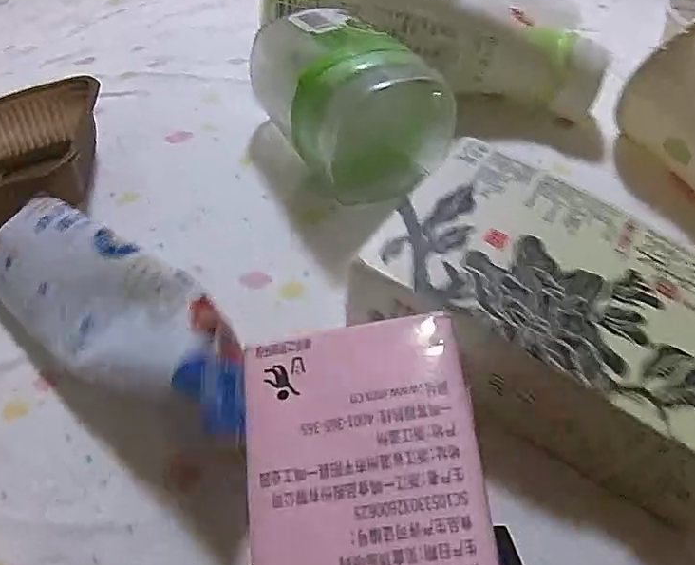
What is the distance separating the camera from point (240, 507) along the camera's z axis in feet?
0.46

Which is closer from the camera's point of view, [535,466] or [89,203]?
[535,466]

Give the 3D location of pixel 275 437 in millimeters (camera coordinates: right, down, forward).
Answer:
(-12, 26, 97)

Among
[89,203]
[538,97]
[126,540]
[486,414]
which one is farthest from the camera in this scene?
[538,97]

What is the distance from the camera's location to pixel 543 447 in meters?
0.15

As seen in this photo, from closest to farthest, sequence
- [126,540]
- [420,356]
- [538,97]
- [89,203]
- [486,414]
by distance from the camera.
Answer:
[420,356], [126,540], [486,414], [89,203], [538,97]

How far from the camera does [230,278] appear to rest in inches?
7.37

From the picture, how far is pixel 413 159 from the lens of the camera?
0.20 meters

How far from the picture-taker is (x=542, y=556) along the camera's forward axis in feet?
0.43

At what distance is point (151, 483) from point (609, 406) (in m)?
0.12

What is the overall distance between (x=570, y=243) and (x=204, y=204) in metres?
0.13

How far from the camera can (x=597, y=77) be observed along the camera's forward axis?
0.744 ft

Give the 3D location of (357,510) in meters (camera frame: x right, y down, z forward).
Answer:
(0.001, 0.036, 0.087)

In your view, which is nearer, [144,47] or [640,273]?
[640,273]

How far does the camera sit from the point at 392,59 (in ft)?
0.61

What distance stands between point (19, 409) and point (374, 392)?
0.12 metres

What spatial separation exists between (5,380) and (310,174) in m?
0.13

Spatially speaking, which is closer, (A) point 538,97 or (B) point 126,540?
(B) point 126,540

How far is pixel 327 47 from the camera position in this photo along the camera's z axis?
192mm

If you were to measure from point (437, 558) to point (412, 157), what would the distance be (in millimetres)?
147

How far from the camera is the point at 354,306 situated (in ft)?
0.52

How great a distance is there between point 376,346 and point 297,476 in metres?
0.03

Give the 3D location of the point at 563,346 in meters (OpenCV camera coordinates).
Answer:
(0.052, 0.014, 0.135)
